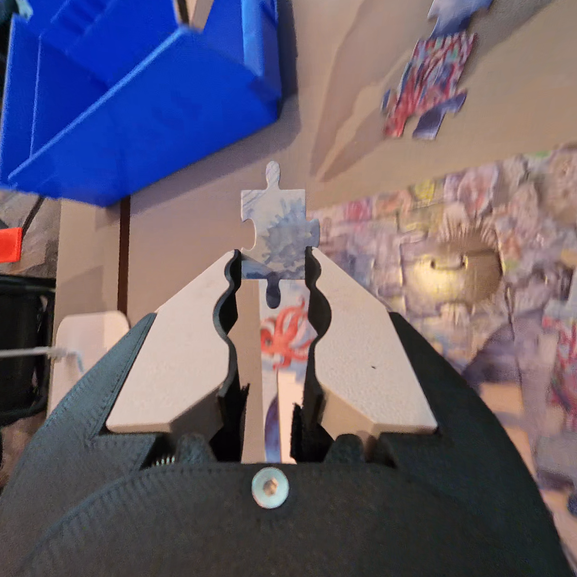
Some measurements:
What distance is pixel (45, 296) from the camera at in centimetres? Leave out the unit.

110.5

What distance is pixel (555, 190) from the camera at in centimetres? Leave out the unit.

15.3

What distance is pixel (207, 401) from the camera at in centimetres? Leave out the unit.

6.7

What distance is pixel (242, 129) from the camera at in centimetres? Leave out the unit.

24.0

